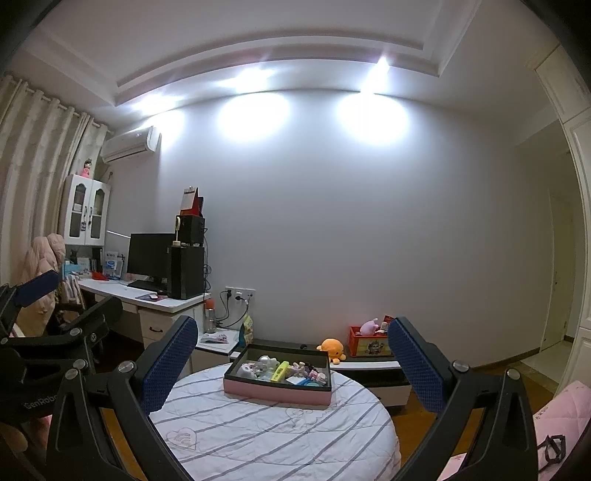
From the viewpoint of this photo, the point at [264, 146] is one hundred seventy centimetres away.
The vector from the point at [260, 189] to the point at [444, 349] has a length of two hundred three centimetres.
Looking through the camera, the point at [264, 188] is about one hundred sixty-eight centimetres away.
